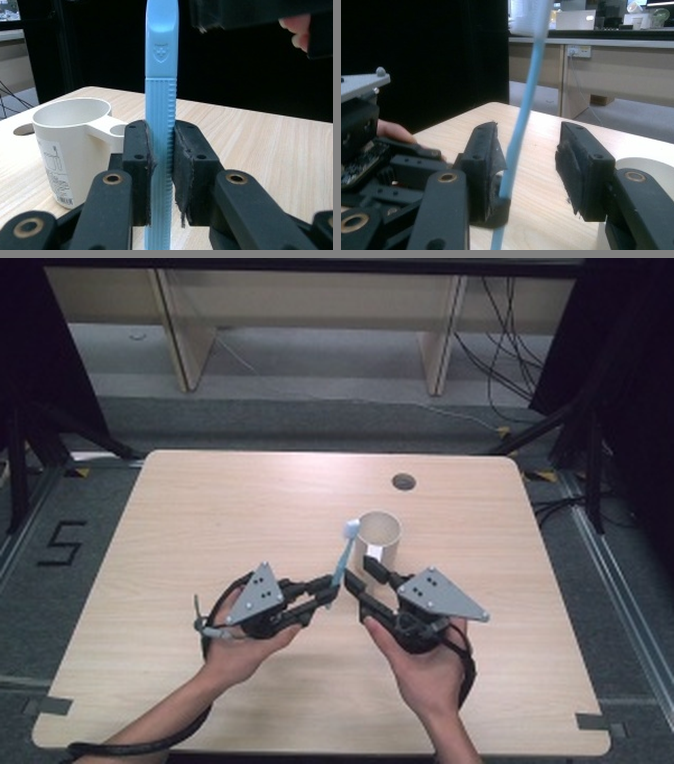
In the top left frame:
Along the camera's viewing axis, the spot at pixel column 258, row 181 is 0.29 m out.
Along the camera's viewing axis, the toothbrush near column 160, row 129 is 0.09 m out.
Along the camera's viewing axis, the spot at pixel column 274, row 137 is 0.39 m out.
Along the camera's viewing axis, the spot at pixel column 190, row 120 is 0.44 m out.
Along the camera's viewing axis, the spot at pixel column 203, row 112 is 0.47 m out.
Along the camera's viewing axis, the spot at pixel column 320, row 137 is 0.39 m out.
